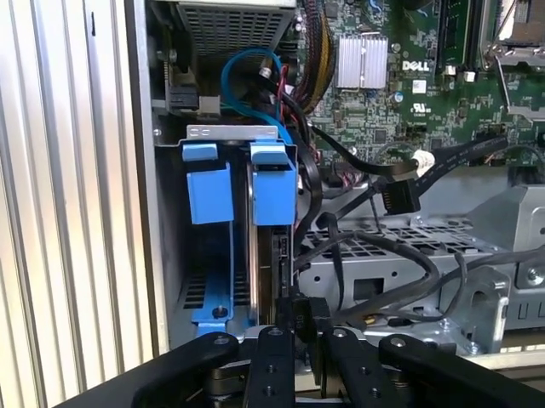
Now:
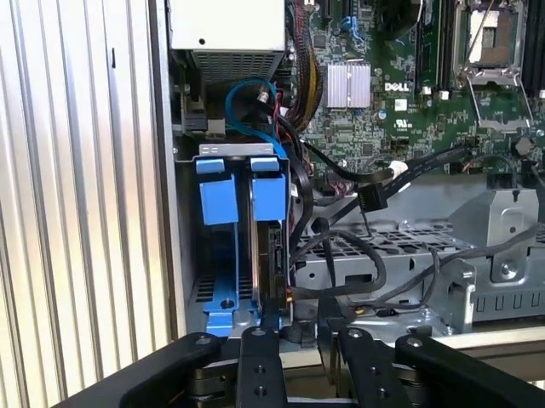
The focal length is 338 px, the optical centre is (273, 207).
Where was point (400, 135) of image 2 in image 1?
[417, 121]
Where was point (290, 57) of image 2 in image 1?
[297, 27]
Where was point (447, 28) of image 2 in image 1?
out of view
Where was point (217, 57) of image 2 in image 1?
[210, 15]
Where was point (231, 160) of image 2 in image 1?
[226, 145]
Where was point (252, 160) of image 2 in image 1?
[252, 146]
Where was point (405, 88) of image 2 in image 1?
[425, 68]
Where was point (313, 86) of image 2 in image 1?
[325, 60]
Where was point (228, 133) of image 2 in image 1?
[224, 113]
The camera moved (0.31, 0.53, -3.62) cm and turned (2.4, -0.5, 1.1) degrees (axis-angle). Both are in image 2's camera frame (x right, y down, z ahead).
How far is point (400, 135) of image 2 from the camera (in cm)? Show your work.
In image 1: (417, 121)
Lens distortion: small
Without the rotation = (417, 121) rotated by (-2.4, 0.5, -1.1) degrees = (418, 133)
Parallax in x = 418 - 400 = 18 px
Pixels from centre = 418 - 273 = 145 px
Depth = (focal length * move right - pixels from centre * move ahead) / parallax = (338 * 0.31 - 145 * (-3.62)) / 18 = (104.78 - (-524.9)) / 18 = 629.68 / 18 = 35.0 cm
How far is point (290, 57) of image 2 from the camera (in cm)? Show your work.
In image 1: (297, 27)
Lens distortion: small
Without the rotation = (297, 27) rotated by (-2.4, 0.5, -1.1) degrees = (296, 44)
Parallax in y = 44 - 57 = -13 px
Pixels from centre = 44 - 207 = -163 px
Depth = (focal length * move down - pixels from centre * move ahead) / parallax = (338 * 0.53 - (-163) * (-3.62)) / (-13) = (179.14 - 590.06) / (-13) = -410.92 / (-13) = 31.6 cm
